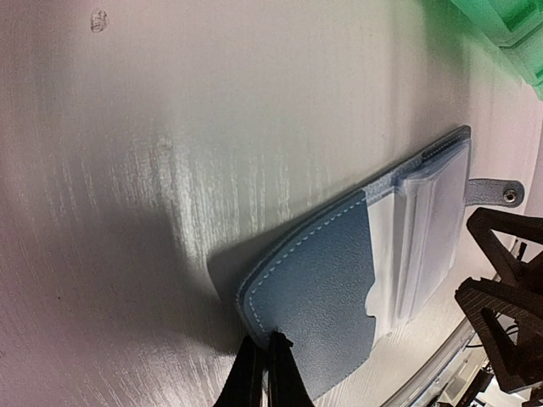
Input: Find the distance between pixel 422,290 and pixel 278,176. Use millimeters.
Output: 120
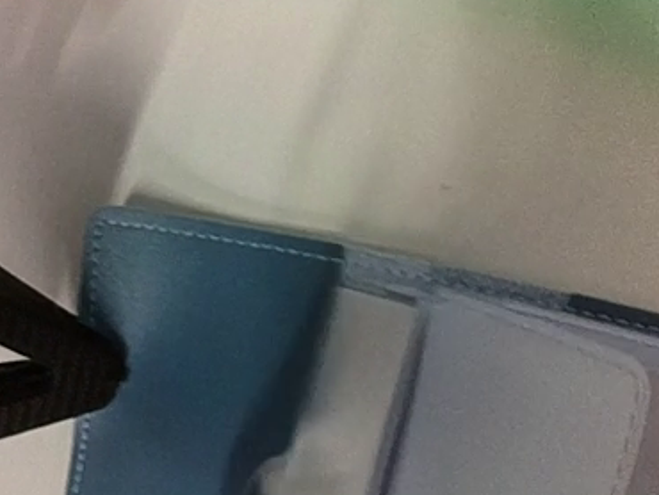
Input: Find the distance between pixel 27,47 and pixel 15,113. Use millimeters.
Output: 21
